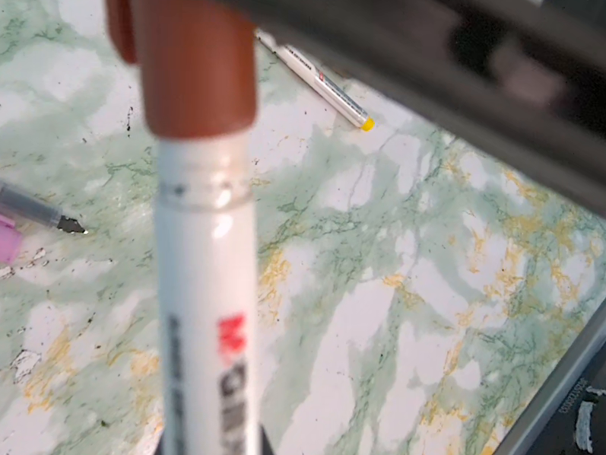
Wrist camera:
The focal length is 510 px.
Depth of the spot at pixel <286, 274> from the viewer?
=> The spot at pixel <286, 274> sits about 29.6 cm away.
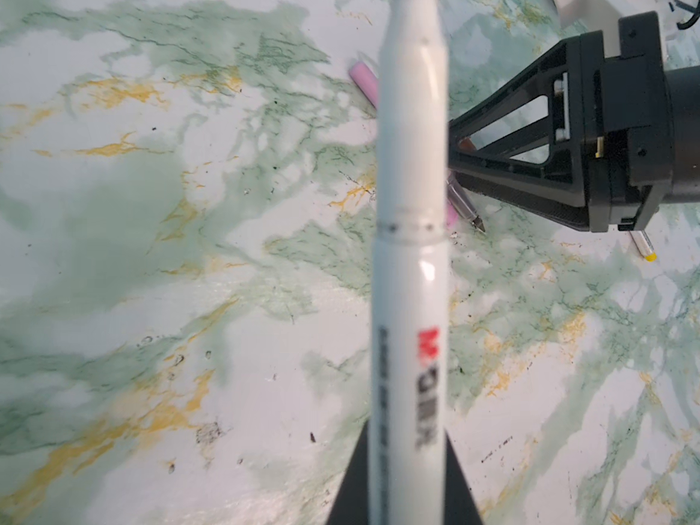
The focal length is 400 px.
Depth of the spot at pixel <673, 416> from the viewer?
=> The spot at pixel <673, 416> sits about 33.5 cm away.
